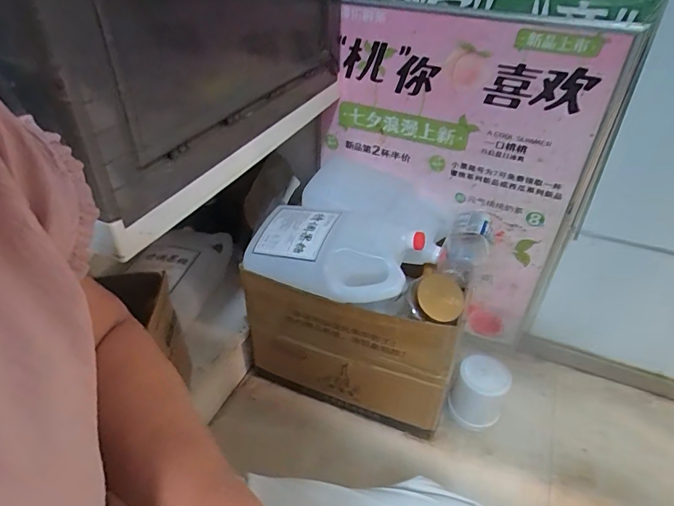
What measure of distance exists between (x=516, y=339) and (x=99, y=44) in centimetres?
111.1

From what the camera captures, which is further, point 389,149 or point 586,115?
point 389,149

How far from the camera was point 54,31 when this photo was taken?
406 millimetres

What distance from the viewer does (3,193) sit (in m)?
0.202

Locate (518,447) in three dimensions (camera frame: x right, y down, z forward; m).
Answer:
(0.401, 0.430, 0.983)

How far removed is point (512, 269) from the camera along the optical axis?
3.585 ft

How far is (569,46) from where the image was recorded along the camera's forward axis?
896 millimetres

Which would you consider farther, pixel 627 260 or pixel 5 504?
pixel 627 260

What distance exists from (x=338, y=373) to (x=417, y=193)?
467 mm

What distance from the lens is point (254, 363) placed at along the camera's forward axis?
1073 mm

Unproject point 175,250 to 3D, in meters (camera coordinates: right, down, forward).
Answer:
(-0.386, -0.006, 1.062)

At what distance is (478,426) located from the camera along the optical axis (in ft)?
3.300

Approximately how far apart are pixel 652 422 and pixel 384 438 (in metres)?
0.657

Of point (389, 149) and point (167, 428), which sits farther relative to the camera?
point (389, 149)

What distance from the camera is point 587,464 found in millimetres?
973

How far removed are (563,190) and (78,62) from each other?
90.1 centimetres

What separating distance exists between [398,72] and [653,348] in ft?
3.287

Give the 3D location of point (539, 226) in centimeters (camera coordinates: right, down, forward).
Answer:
(45.8, -6.0, 100.2)

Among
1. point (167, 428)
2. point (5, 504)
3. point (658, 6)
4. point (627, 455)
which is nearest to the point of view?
point (5, 504)

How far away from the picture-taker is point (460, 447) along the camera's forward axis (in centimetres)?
98.5

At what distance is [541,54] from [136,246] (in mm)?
849

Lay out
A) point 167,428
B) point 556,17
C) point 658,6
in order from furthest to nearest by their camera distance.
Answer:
point 556,17, point 658,6, point 167,428

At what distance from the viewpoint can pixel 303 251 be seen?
843 mm
